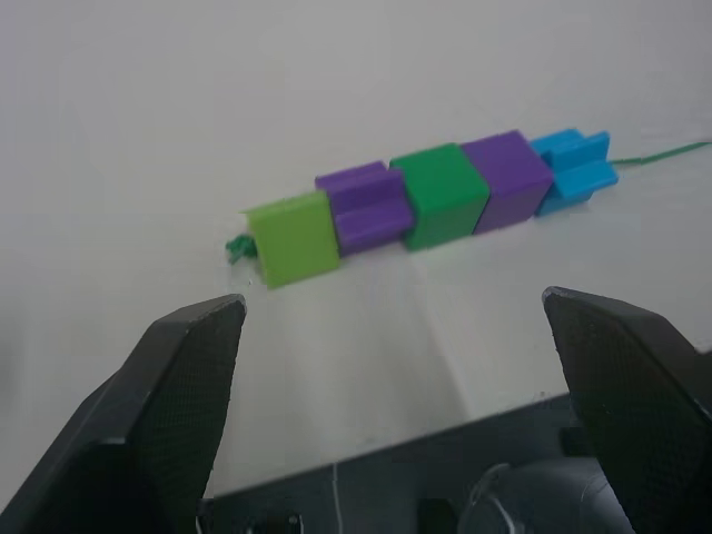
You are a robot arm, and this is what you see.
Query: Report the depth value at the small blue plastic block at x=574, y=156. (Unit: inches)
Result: 7.9 in from the camera.
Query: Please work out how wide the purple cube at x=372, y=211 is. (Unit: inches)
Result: Probably around 1.3 in.
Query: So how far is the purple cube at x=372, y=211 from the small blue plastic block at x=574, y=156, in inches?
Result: Looks like 3.8 in.
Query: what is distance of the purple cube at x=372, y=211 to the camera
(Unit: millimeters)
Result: It's 194 mm away.
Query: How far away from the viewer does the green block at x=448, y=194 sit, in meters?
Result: About 0.190 m.
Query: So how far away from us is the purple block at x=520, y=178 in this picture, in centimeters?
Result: That's 19.3 cm.
